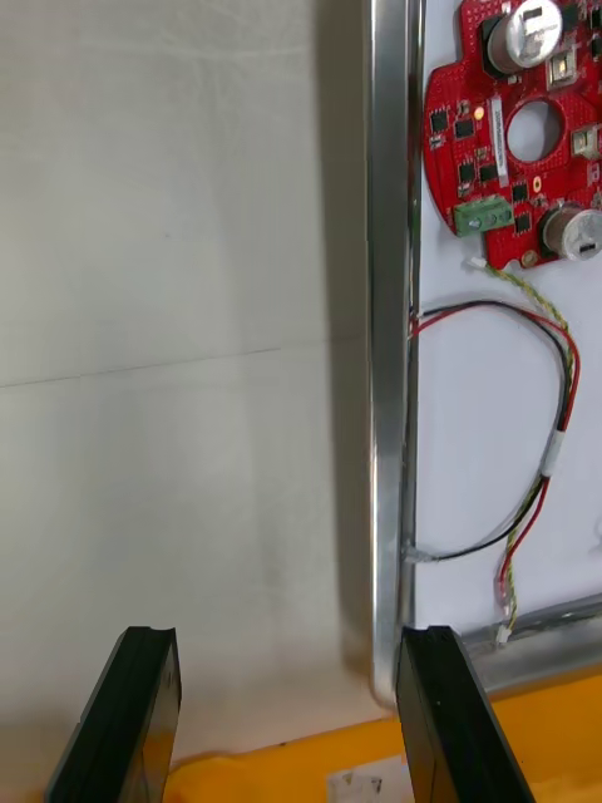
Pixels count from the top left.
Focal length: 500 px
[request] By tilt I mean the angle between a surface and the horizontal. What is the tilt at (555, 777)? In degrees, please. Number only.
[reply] 83
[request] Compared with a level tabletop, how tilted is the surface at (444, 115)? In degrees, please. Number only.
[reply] 3
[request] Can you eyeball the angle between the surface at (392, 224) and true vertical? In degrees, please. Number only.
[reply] 86
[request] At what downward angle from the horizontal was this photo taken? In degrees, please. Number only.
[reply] 62
